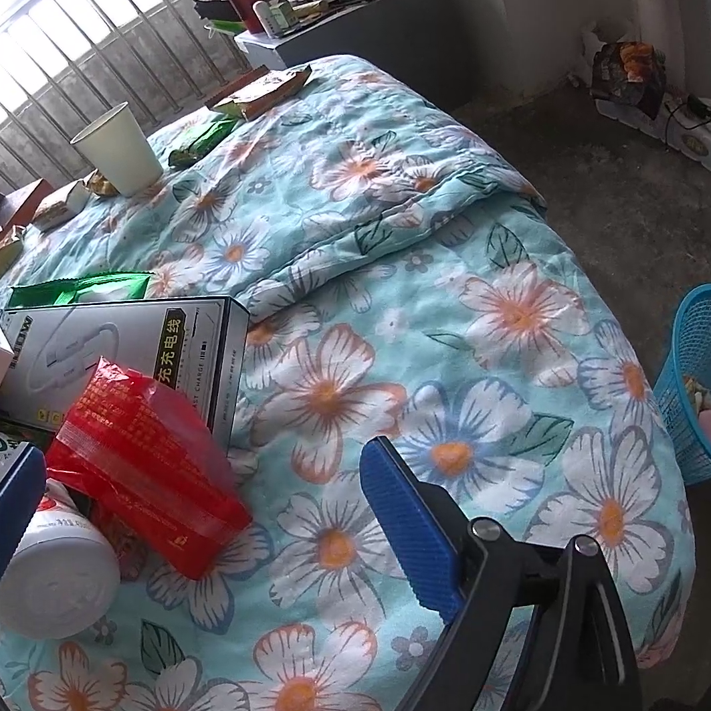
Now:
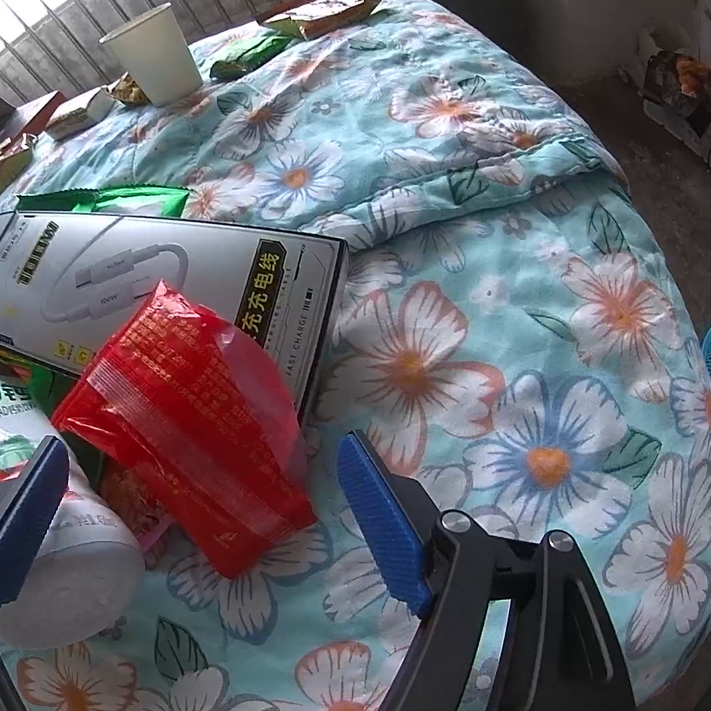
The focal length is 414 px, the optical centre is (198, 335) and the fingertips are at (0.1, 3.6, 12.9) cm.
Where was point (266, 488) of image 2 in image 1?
[200, 497]
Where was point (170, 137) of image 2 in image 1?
[136, 226]
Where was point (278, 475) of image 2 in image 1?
[207, 486]
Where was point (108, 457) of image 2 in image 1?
[84, 495]
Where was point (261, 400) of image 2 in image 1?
[183, 431]
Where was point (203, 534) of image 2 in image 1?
[159, 540]
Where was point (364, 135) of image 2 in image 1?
[288, 207]
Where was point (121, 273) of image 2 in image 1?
[76, 351]
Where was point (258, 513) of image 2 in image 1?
[197, 517]
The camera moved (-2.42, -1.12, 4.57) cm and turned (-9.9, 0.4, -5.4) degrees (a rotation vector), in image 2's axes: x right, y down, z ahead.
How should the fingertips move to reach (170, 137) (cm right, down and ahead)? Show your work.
Same point in image 1: (136, 226)
Lens distortion: large, but it has little effect on this depth
Without the rotation = (136, 226) rotated by (9.9, -0.4, 5.4) degrees = (144, 139)
Disparity in x = 144 - 170 = -26 px
Pixels from centre = 144 - 198 = -54 px
Depth = (focal length × move right - pixels from centre × move ahead) / disparity = (414 × (-2.42) - (-54) × 4.57) / (-26) = (-1001.88 - (-246.78)) / (-26) = -755.1 / (-26) = 29.0 cm
Right of the camera ≈ -2.1 cm
Down from the camera ≈ -15.1 cm
Offset = (right, down, depth) - fingertips = (-2.1, -15.1, 29.0) - (0.1, 3.6, 12.9) = (-2.2, -18.7, 16.1) cm
Between the fingers? no
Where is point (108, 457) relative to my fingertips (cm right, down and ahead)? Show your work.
Same point in image 1: (84, 495)
Lens distortion: too large to triangulate
Estimated depth ≈ 17.6 cm
Right of the camera ≈ -4.0 cm
Down from the camera ≈ 5.5 cm
Offset = (right, down, depth) - fingertips = (-4.0, 5.5, 17.6) - (0.1, 3.6, 12.9) = (-4.1, 1.9, 4.7) cm
Between the fingers? no
